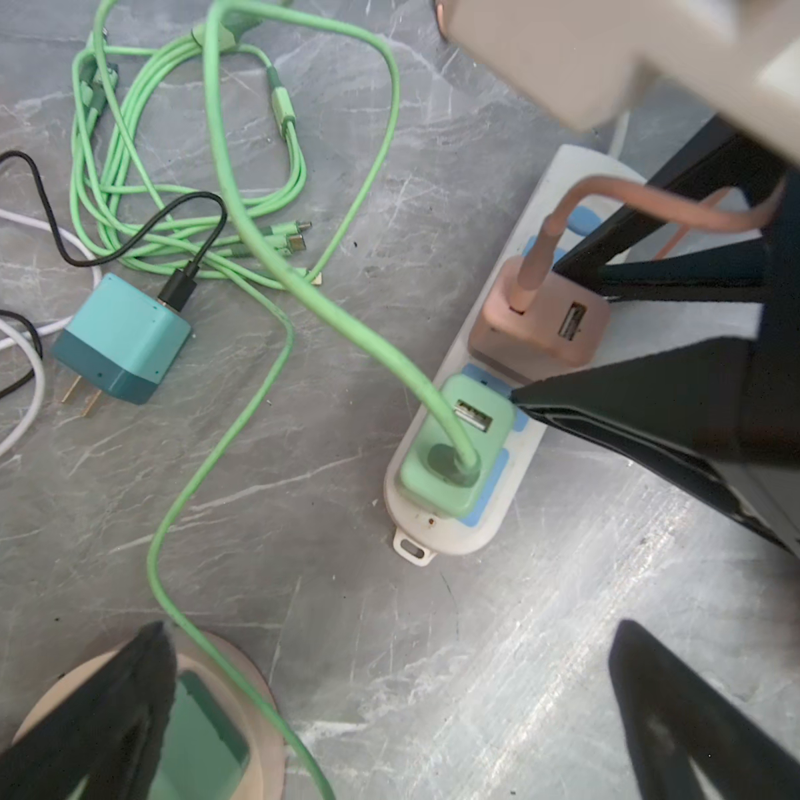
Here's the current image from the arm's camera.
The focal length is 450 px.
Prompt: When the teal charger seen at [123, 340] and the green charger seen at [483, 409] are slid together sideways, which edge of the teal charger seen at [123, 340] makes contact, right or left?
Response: Right

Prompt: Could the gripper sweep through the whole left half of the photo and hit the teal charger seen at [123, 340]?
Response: Yes

